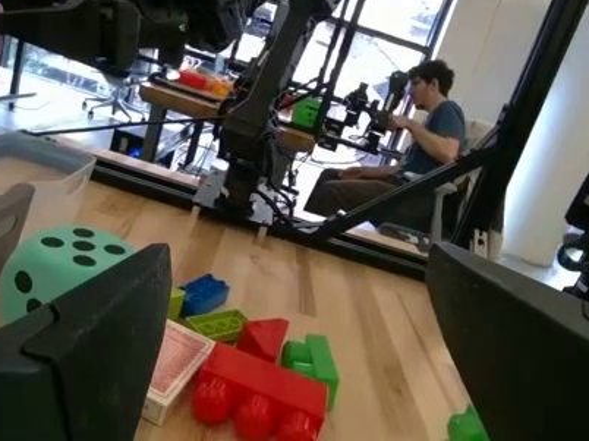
To make space for a caption beside the teal die at (63,257), away from the green brick at (220,325), should the image be padded on the left or right edge? Answer: Left.
Starting at the middle of the photo, does the path to the teal die at (63,257) head away from or towards the left border? Answer: Towards.
